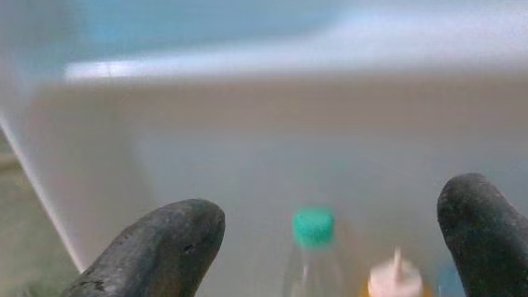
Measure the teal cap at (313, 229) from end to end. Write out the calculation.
Physical span ≈ 2.6 cm
Opposite edges: (313, 207), (313, 247)
Span in the image = 247 − 207 = 40 px
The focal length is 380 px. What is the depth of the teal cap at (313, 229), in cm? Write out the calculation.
Depth = focal length × physical span / span in the image = 380 × 2.6 / 40 = 24.7 cm
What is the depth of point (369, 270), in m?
0.267
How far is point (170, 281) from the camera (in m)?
0.073
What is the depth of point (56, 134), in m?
0.224
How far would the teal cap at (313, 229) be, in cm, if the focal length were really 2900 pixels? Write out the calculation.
Depth = focal length × physical span / span in the image = 2900 × 2.6 / 40 = 188.5 cm
